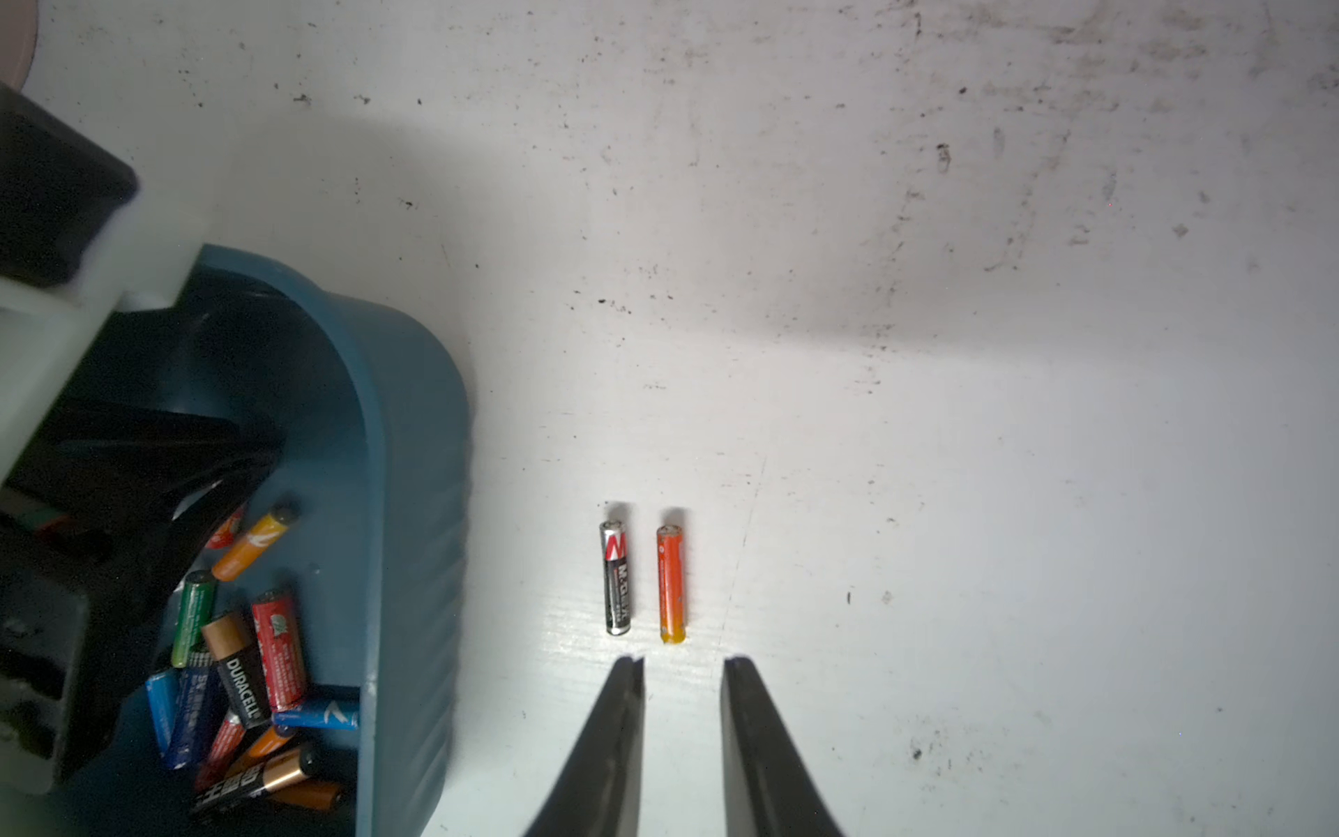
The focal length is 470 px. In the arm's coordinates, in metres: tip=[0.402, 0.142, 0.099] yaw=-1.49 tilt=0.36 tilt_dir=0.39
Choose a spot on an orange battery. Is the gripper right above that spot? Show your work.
Orange battery: pixel (667, 536)
Where the gripper would land: (698, 525)
Gap right in the picture ≈ -0.012 m
Gap up in the picture ≈ -0.002 m
Picture right, in the arm's axes = (cos(yaw), sin(yaw)) = (cos(-1.49), sin(-1.49)) = (0.081, -0.997)
Picture up, in the arm's axes = (-sin(yaw), cos(yaw)) = (0.997, 0.081)
Move = gap right · picture right + gap up · picture up = -0.012 · (0.081, -0.997) + (-0.002) · (0.997, 0.081) = (-0.003, 0.012) m
Goal = tip + move = (0.402, 0.142) + (-0.003, 0.012) = (0.399, 0.154) m
Distance to move = √((-0.003)² + 0.012²) = 0.012 m
Lined up (within 0.02 m)? 0.012 < 0.02, so yes
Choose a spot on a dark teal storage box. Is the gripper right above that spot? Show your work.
Dark teal storage box: pixel (267, 350)
Where the gripper would land: (698, 525)
Gap right in the picture ≈ -0.184 m
Gap up in the picture ≈ 0.063 m
Picture right, in the arm's axes = (cos(yaw), sin(yaw)) = (cos(-1.49), sin(-1.49)) = (0.081, -0.997)
Picture up, in the arm's axes = (-sin(yaw), cos(yaw)) = (0.997, 0.081)
Move = gap right · picture right + gap up · picture up = -0.184 · (0.081, -0.997) + 0.063 · (0.997, 0.081) = (0.048, 0.189) m
Goal = tip + move = (0.402, 0.142) + (0.048, 0.189) = (0.450, 0.331) m
Distance to move = √(0.048² + 0.189²) = 0.195 m
Lined up (within 0.02 m)? 0.195 ≥ 0.02, so no
